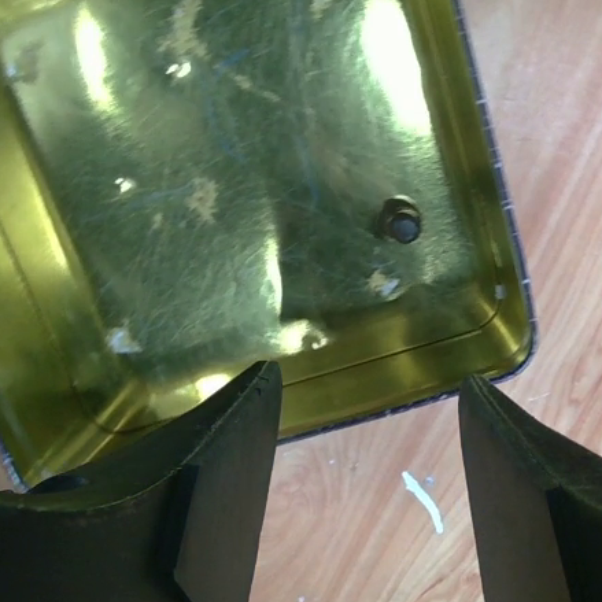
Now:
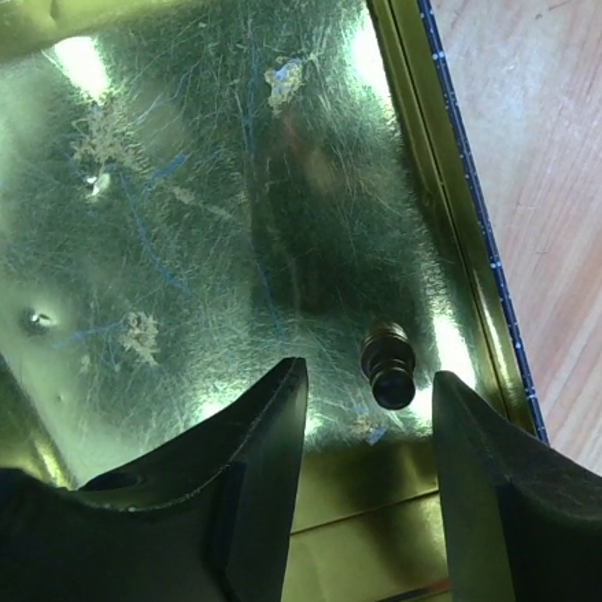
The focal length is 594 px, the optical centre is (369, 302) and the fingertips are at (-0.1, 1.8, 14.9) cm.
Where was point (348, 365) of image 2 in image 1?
[368, 226]
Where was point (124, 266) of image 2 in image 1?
[193, 139]
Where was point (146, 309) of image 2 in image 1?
[208, 175]
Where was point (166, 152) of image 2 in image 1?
[231, 47]
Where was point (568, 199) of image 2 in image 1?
[545, 95]
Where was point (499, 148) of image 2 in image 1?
[490, 52]
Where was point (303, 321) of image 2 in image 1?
[333, 187]
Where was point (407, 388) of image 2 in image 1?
[415, 229]
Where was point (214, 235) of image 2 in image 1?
[266, 114]
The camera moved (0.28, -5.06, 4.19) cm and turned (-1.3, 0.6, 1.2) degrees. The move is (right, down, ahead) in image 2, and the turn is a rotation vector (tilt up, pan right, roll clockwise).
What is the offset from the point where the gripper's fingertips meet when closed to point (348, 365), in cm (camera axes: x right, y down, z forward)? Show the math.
In image 1: (368, 226)
Lens distortion: small
With the camera's turn undone = (368, 226) rotated by (1.3, -0.6, -1.2) degrees = (360, 212)
Parallax in y = 212 − 365 = -153 px
Pixels from centre = 212 − 302 = -90 px
Depth = (focal length × move down − pixels from centre × move ahead) / parallax = (594 × (-5.06) − (-90) × 4.19) / (-153) = (-3005.64 − (-377.1)) / (-153) = -2628.54 / (-153) = 17.2 cm
Right of the camera = (x − centre x) × depth / focal length = (348 − 369) × 17.2 / 594 = -0.6 cm
Down from the camera = (y − centre y) × depth / focal length = (365 − 302) × 17.2 / 594 = 1.8 cm
Offset = (right, down, depth) − fingertips = (-0.6, 1.8, 17.2) − (-0.1, 1.8, 14.9) = (-0.5, 0.0, 2.3) cm
Would closing now pinch that exact spot? maybe
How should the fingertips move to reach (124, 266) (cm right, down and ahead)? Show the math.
In image 1: (193, 139)
Lens distortion: small
With the camera's turn undone = (193, 139) rotated by (1.3, -0.6, -1.2) degrees = (181, 128)
Parallax in y = 128 − 266 = -138 px
Pixels from centre = 128 − 302 = -174 px
Depth = (focal length × move down − pixels from centre × move ahead) / parallax = (594 × (-5.06) − (-174) × 4.19) / (-138) = (-3005.64 − (-729.06)) / (-138) = -2276.58 / (-138) = 16.5 cm
Right of the camera = (x − centre x) × depth / focal length = (124 − 369) × 16.5 / 594 = -6.8 cm
Down from the camera = (y − centre y) × depth / focal length = (266 − 302) × 16.5 / 594 = -1.0 cm
Offset = (right, down, depth) − fingertips = (-6.8, -1.0, 16.5) − (-0.1, 1.8, 14.9) = (-6.7, -2.8, 1.6) cm
Would closing now pinch that exact spot? no
